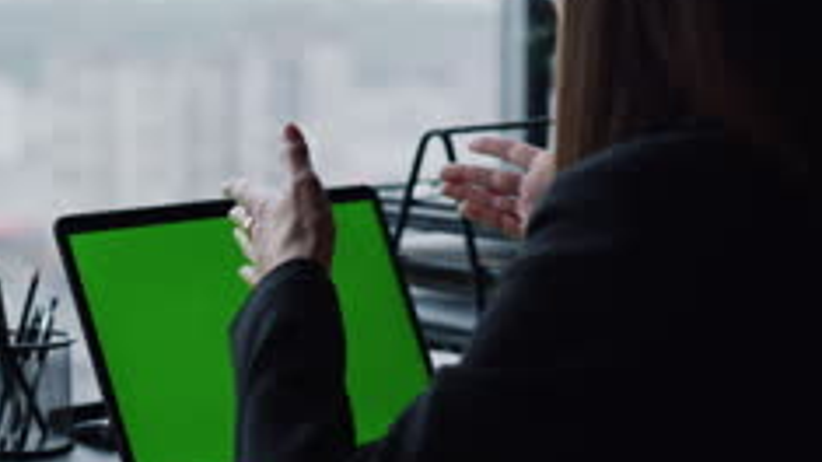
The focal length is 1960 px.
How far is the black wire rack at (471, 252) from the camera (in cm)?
222.1
